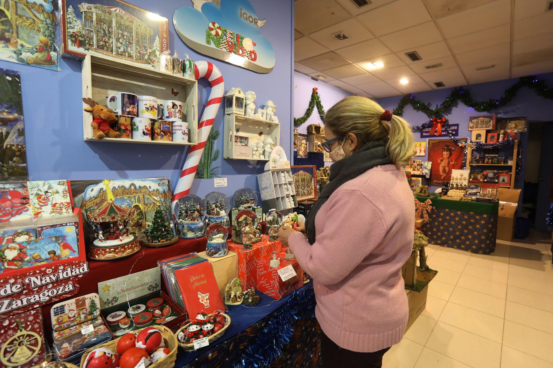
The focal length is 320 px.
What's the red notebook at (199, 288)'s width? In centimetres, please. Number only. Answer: 15.3
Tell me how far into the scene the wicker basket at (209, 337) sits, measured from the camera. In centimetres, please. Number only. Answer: 111.5
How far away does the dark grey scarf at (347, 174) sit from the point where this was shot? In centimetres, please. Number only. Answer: 113.7
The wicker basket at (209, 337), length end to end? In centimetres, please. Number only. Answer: 19.5
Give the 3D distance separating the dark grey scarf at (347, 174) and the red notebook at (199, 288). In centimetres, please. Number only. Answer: 74.2
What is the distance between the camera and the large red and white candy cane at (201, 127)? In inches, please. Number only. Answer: 71.0
